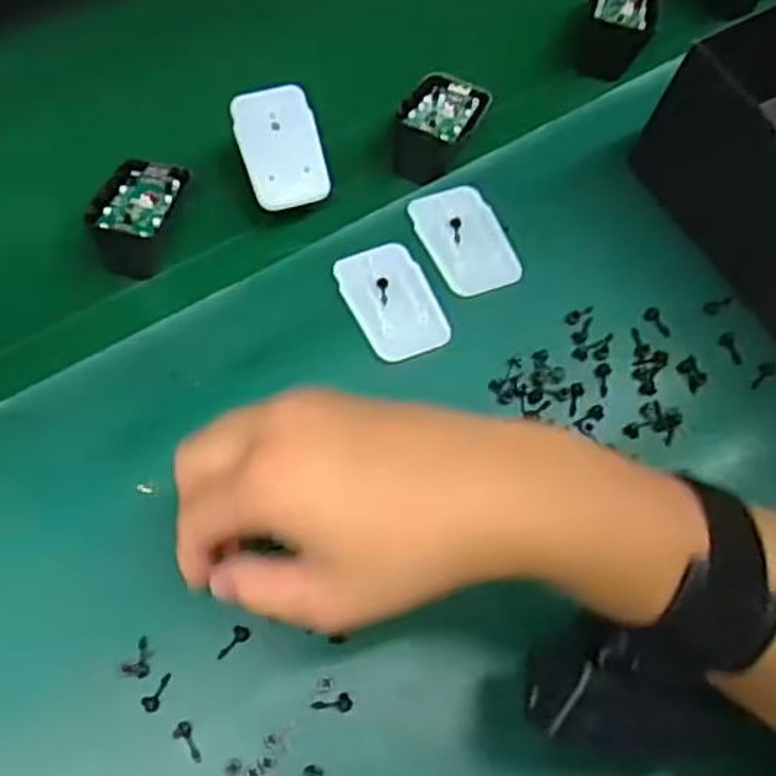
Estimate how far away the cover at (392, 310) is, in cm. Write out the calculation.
Opposite edges: (365, 250), (418, 355)
True span ≈ 6.3 cm
Span in the image = √((418 - 365)² + (355 - 250)²) = 118 px
Focal length ≈ 810 px
Distance = focal length · true span / span in the image = 810 · 6.3 / 118 = 43.2 cm
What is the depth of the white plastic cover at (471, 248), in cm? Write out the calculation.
Opposite edges: (439, 191), (493, 290)
True span ≈ 6.3 cm
Span in the image = √((493 - 439)² + (290 - 191)²) = 113 px
Distance = focal length · true span / span in the image = 810 · 6.3 / 113 = 45.2 cm
